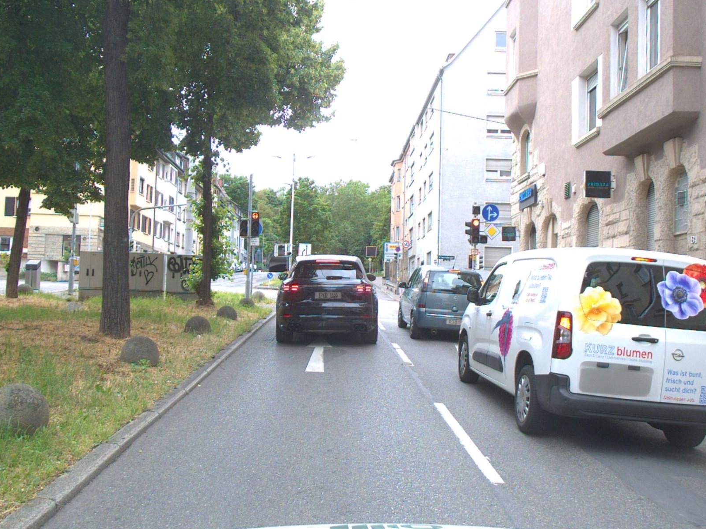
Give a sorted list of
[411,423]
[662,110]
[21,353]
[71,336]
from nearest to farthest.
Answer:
[411,423] < [21,353] < [71,336] < [662,110]

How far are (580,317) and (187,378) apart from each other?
4.90 meters

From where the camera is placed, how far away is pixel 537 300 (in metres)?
7.26

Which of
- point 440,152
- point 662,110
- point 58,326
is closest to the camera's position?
point 58,326

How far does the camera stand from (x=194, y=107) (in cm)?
1652

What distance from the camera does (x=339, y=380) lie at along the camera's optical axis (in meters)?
9.48

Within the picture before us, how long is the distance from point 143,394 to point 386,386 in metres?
3.11

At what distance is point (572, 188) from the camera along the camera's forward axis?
20.5m

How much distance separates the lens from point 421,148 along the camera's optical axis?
57.5 metres

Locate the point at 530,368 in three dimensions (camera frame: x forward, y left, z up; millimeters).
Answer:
(7299, -1814, -1018)

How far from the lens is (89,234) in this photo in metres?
54.7

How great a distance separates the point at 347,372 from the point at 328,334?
3609 mm

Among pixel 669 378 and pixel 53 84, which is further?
pixel 53 84

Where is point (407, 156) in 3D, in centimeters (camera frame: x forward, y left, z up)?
(6897, -529, 992)

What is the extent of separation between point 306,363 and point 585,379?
556 cm

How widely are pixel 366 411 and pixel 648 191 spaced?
11.1 meters

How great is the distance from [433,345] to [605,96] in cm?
727

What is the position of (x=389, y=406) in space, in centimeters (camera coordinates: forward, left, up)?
(781, -40, -149)

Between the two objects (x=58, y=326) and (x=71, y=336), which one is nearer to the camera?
(x=71, y=336)

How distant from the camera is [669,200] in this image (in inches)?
577

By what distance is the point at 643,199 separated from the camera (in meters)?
16.1

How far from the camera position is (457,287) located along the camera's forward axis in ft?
50.5

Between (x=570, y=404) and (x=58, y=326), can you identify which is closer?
(x=570, y=404)
